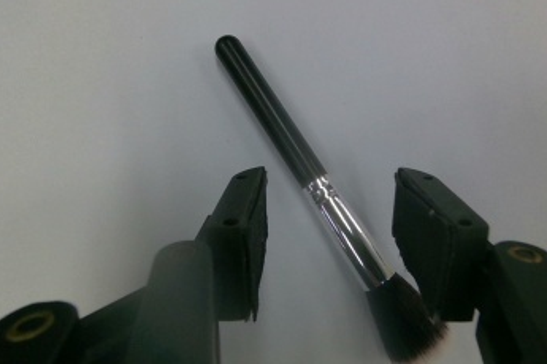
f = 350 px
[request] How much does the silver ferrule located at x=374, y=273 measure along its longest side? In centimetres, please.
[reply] roughly 4.6 cm
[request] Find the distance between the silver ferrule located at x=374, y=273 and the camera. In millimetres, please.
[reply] roughly 127 mm
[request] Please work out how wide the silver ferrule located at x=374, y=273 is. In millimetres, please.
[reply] roughly 11 mm
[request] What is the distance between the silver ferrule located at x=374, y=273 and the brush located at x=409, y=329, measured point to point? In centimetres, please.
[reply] roughly 2.2 cm
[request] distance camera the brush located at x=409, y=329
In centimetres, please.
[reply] roughly 12.0 cm
